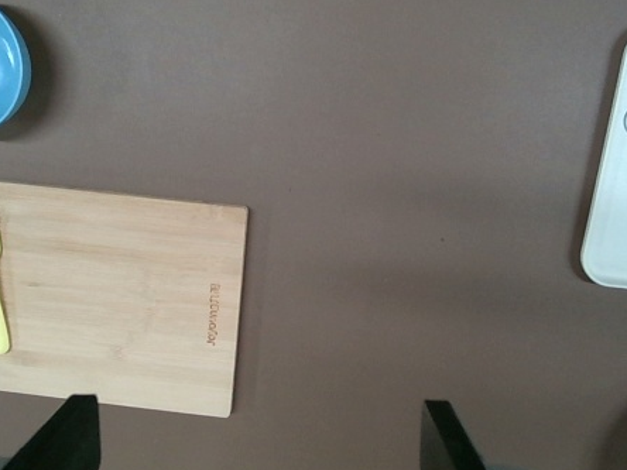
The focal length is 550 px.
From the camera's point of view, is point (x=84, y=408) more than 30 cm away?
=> No
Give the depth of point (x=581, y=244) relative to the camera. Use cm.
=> About 58.0 cm
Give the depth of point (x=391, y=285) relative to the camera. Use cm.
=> About 59.1 cm
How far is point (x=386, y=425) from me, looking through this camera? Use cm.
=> About 62.6 cm
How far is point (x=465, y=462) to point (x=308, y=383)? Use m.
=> About 0.510 m
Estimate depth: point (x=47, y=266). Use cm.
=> About 57.0 cm
